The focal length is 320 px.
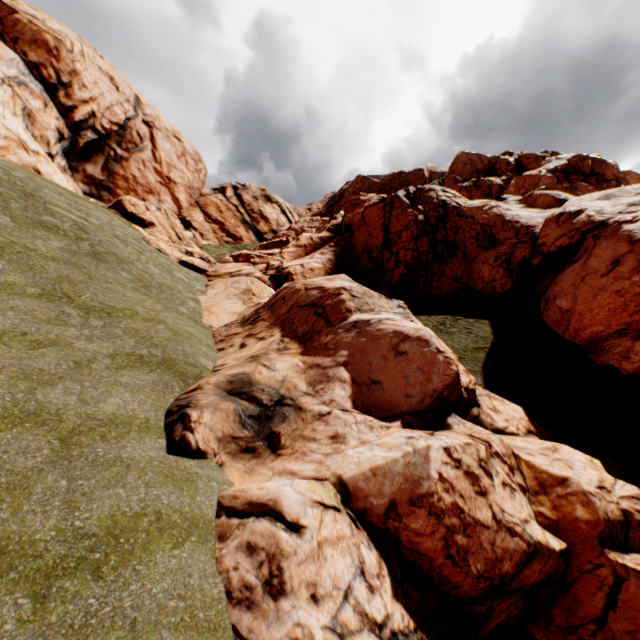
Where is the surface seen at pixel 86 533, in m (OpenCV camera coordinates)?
(-4.17, 3.82, 5.72)

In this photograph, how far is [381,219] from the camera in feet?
111

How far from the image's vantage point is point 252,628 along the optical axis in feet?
18.1

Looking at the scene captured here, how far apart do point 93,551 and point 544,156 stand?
74.3 m

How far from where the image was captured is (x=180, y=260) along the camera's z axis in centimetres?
2619

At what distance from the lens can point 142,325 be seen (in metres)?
12.7

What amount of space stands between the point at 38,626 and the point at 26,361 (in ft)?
21.1

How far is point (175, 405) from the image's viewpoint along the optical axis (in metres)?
9.83

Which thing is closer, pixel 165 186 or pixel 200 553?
pixel 200 553

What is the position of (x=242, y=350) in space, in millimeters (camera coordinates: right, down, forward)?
(-3447, 1357, 14234)

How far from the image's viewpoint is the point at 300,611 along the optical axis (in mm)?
5621

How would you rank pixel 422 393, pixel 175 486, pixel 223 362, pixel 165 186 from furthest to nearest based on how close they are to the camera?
1. pixel 165 186
2. pixel 223 362
3. pixel 422 393
4. pixel 175 486

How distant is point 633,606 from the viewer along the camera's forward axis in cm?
834

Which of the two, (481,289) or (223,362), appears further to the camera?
(481,289)

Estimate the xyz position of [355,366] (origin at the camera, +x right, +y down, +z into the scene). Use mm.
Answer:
(1321, 1730, 11906)

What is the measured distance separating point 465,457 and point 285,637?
5840 mm

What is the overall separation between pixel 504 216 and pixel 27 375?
3429 cm

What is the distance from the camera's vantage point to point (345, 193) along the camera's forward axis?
67375 mm

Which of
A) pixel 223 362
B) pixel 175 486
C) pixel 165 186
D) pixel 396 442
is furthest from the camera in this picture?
pixel 165 186

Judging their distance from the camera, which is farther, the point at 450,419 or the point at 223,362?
the point at 223,362

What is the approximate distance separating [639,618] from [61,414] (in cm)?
1536

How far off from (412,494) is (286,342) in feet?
25.4

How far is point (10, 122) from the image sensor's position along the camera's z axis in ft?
83.0
